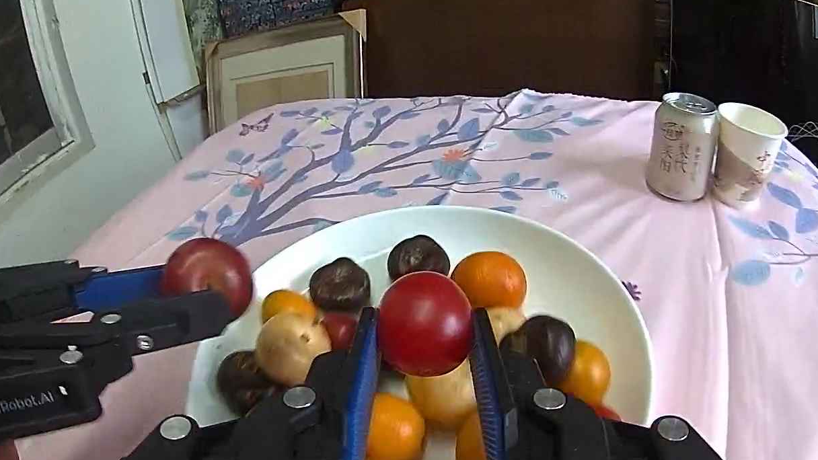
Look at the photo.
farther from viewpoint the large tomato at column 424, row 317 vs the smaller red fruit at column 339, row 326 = the smaller red fruit
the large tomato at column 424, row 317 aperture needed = 2.7 cm
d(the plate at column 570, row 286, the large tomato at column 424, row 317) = 16.2 cm
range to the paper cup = 26.8 cm
